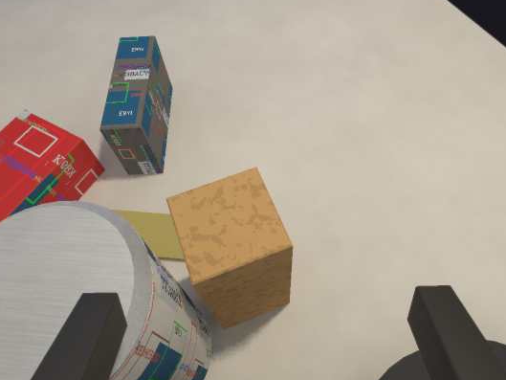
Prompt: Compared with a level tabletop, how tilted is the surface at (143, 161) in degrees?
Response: 90

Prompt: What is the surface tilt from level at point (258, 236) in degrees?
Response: 0

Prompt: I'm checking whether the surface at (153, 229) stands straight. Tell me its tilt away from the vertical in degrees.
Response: 90

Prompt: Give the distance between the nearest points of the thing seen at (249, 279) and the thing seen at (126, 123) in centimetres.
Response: 7.7

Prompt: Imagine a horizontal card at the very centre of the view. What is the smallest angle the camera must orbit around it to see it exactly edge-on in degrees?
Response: 60

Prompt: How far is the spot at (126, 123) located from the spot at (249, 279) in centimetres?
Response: 12.8

